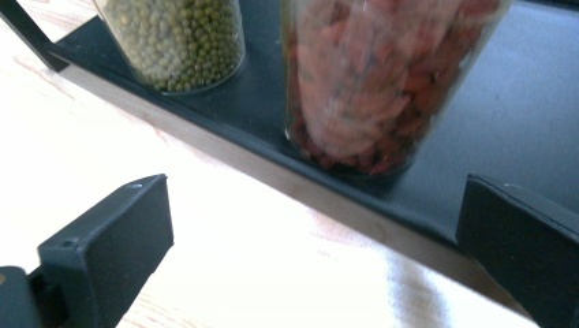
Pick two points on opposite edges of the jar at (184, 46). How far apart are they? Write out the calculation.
Physical size ~ 5.9 cm
Edges: (119, 46), (243, 46)
Size in pixels = 243 - 119 = 124 px
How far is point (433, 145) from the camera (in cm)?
13.4
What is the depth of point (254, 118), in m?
0.144
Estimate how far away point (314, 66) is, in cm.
9.0
